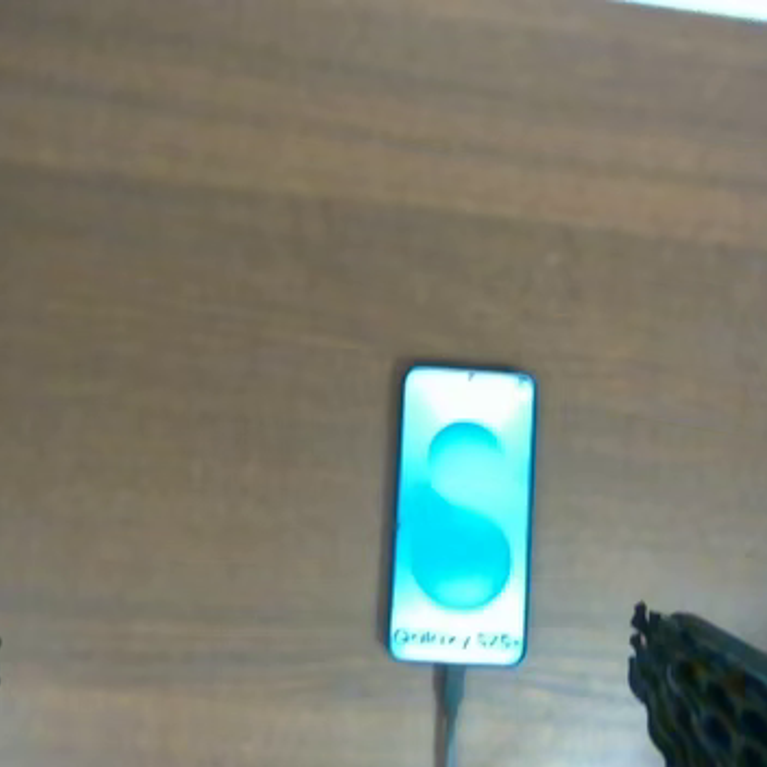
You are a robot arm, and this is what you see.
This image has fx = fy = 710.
The true width of the phone is 7 cm.
In this image, the depth of the phone is roughly 38 cm.
Physically, the phone is about 16 cm in length.
